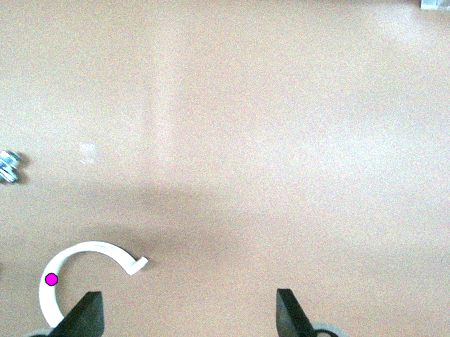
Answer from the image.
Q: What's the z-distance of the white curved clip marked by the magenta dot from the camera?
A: approx. 46.4 centimetres
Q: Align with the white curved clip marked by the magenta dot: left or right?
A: left
